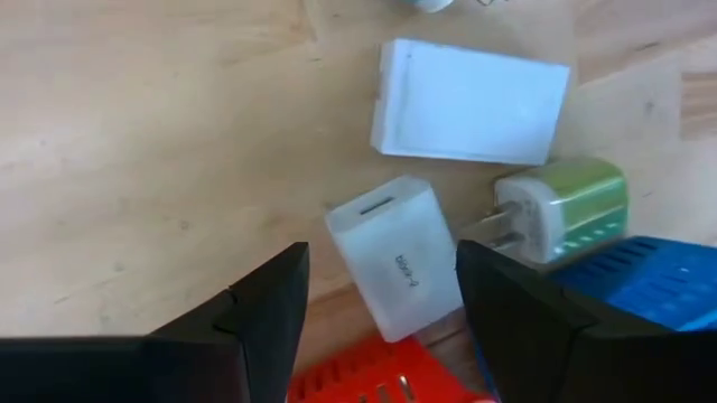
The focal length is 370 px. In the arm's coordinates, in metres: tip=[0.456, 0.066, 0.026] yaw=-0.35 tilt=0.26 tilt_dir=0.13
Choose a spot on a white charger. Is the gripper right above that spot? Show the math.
White charger: at (399, 269)
Spot straight below the gripper: (381, 247)
Gap right in the image ~ 0.007 m
Gap up in the image ~ -0.008 m
Image right, in the arm's axes = (cos(yaw), sin(yaw)) = (cos(-0.35), sin(-0.35)) = (0.939, -0.343)
Image up, in the arm's axes = (-sin(yaw), cos(yaw)) = (0.343, 0.939)
Move = gap right * image right + gap up * image up = 0.007 * (0.939, -0.343) + (-0.008) * (0.343, 0.939) = (0.004, -0.010) m
New position = tip + move = (0.456, 0.066) + (0.004, -0.010) = (0.460, 0.056) m
Distance to move = sqrt(0.004**2 + (-0.010)**2) = 0.011 m
Lined up (within 0.02 m)? 0.011 < 0.02, so yes
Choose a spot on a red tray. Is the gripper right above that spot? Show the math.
Red tray: at (375, 375)
Spot straight below the gripper: (381, 247)
Gap right in the image ~ 0.001 m
Gap up in the image ~ -0.052 m
Image right, in the arm's axes = (cos(yaw), sin(yaw)) = (cos(-0.35), sin(-0.35)) = (0.939, -0.343)
Image up, in the arm's axes = (-sin(yaw), cos(yaw)) = (0.343, 0.939)
Move = gap right * image right + gap up * image up = 0.001 * (0.939, -0.343) + (-0.052) * (0.343, 0.939) = (-0.017, -0.049) m
New position = tip + move = (0.456, 0.066) + (-0.017, -0.049) = (0.439, 0.017) m
Distance to move = sqrt((-0.017)**2 + (-0.049)**2) = 0.052 m
Lined up (within 0.02 m)? 0.052 >= 0.02, so no
